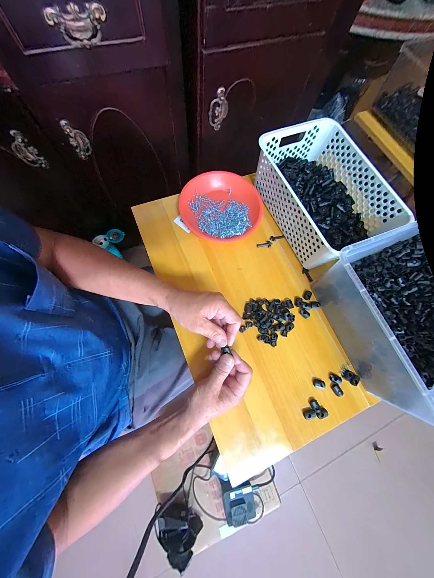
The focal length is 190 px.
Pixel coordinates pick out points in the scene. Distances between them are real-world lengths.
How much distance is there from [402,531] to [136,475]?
1.47 metres

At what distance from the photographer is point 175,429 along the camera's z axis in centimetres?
30.1

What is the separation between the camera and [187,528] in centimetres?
48.0

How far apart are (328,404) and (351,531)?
4.313 feet

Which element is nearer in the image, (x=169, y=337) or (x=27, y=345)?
(x=27, y=345)

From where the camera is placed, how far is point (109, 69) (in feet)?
1.24

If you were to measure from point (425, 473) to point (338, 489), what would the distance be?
0.47 meters

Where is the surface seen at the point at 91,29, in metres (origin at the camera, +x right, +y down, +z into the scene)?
(-0.207, -0.428, 0.321)

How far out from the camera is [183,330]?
40.0cm

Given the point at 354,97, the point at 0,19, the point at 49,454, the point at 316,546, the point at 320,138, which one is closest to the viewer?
the point at 49,454

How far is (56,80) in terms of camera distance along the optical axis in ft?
1.21

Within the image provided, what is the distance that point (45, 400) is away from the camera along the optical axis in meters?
0.23

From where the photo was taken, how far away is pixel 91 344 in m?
0.30

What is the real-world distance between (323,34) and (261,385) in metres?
0.77

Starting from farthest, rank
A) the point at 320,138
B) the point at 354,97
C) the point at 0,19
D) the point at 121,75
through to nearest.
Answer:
the point at 354,97
the point at 320,138
the point at 121,75
the point at 0,19

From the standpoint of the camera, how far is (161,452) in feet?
0.96

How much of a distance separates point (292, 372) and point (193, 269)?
0.30 meters

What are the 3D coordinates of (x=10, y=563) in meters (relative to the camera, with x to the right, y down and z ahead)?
(-0.176, 0.235, 0.167)

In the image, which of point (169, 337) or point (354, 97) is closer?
point (169, 337)

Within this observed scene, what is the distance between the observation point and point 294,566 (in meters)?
1.01

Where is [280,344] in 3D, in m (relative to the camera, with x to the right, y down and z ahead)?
(0.131, 0.116, 0.403)

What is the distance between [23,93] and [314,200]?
62.5cm
